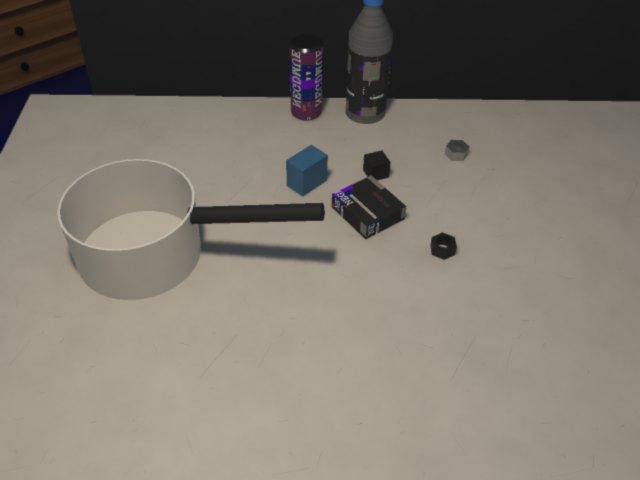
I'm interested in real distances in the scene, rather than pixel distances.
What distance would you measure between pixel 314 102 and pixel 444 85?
533 millimetres

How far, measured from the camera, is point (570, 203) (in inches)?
40.94

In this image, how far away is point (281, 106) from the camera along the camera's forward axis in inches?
47.28

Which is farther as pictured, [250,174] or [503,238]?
[250,174]

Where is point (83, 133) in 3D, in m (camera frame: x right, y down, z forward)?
(-0.384, -0.173, 1.142)

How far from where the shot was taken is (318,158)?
1.022 meters

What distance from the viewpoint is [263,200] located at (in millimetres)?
1036

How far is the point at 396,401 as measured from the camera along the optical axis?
80.3 centimetres

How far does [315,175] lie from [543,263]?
0.344 m

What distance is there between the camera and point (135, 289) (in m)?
0.887

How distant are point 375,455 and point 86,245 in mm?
413

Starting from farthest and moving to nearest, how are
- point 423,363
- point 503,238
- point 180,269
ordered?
1. point 503,238
2. point 180,269
3. point 423,363

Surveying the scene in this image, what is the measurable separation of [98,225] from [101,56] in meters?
0.680

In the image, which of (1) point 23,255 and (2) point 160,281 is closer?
(2) point 160,281

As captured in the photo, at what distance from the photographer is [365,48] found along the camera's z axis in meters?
1.070

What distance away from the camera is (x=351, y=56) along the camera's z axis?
109.7 cm

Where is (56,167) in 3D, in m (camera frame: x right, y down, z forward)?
(-0.405, -0.111, 1.082)
